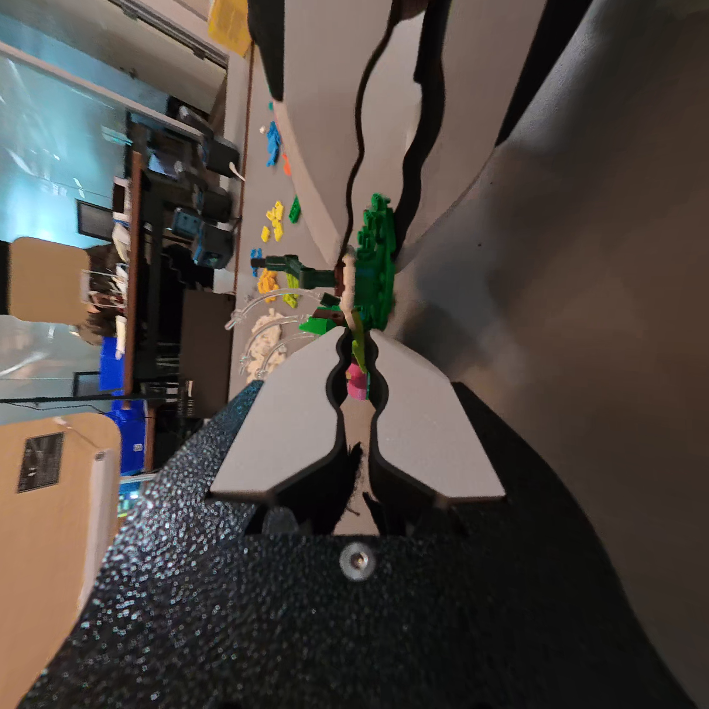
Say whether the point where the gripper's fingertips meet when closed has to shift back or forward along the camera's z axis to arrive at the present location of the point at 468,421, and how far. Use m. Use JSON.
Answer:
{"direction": "back", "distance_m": 0.062}

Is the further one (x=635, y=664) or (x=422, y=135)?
(x=422, y=135)

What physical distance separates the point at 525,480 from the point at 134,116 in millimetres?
4845

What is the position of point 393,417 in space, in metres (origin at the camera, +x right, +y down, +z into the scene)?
(0.011, 0.017, 0.082)

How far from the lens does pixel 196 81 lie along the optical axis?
3.681 meters

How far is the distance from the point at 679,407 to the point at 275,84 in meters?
0.158

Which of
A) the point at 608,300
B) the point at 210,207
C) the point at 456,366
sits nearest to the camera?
the point at 608,300

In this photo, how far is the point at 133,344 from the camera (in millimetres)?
1456

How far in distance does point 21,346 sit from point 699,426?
4.256 m

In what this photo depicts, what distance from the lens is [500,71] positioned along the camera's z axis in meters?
0.086

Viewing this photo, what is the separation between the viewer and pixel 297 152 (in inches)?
3.62

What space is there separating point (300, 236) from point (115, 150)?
14.109 feet

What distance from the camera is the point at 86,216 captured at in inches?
80.37

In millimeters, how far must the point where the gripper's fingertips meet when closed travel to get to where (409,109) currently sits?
172

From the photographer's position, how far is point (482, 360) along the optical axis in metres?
0.153

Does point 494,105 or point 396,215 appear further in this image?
point 396,215

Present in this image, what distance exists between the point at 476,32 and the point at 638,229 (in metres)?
0.086

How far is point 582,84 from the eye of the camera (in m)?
0.124

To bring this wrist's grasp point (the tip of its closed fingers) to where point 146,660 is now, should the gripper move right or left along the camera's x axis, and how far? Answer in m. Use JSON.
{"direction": "left", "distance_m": 0.028}

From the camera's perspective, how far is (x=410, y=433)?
0.254 ft

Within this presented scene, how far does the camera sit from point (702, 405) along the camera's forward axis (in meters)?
0.094

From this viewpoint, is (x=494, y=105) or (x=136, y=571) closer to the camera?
(x=136, y=571)

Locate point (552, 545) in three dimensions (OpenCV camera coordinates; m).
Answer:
(0.037, 0.036, 0.055)

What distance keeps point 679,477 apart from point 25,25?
221.35 inches

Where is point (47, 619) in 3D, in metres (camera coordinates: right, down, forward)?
(-0.319, 0.276, 0.309)

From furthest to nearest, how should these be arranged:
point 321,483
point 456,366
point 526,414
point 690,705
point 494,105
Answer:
1. point 456,366
2. point 526,414
3. point 494,105
4. point 321,483
5. point 690,705

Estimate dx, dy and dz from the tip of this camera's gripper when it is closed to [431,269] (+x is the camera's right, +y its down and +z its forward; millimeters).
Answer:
(47, -43, 39)
